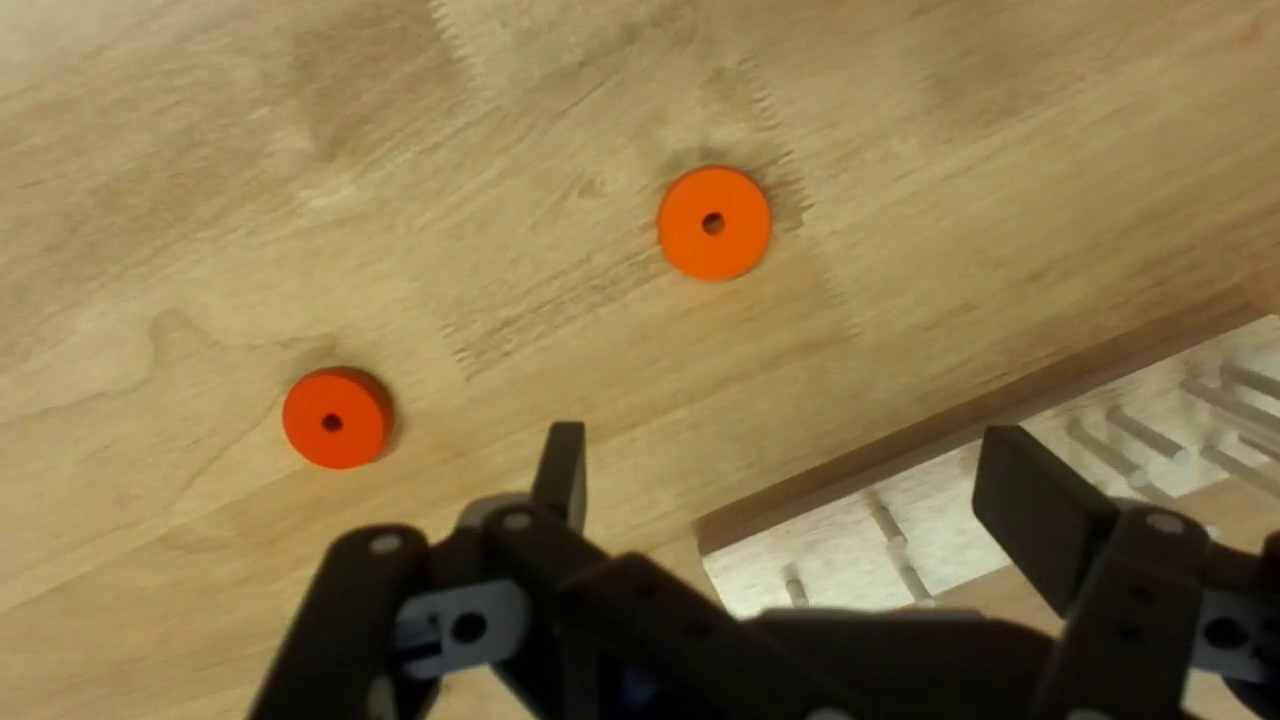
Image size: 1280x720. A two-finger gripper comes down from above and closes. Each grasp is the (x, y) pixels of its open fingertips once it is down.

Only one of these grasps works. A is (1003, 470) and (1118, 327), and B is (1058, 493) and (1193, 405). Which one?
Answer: B

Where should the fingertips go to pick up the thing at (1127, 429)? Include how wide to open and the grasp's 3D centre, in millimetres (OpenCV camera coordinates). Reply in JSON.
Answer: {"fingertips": [[1090, 494], [1177, 407]], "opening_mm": 40, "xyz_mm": [168, 30, 252]}

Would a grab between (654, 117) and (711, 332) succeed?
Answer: Yes

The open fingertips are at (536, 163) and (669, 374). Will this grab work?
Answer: No

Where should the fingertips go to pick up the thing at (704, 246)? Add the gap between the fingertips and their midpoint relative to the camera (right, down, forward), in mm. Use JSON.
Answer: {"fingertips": [[651, 283], [776, 156]], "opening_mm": 58, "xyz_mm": [23, -47, 244]}

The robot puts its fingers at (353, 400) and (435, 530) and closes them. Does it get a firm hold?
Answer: No

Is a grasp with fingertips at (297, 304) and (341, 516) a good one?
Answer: Yes

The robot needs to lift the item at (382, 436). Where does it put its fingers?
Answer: [[281, 355], [405, 470]]

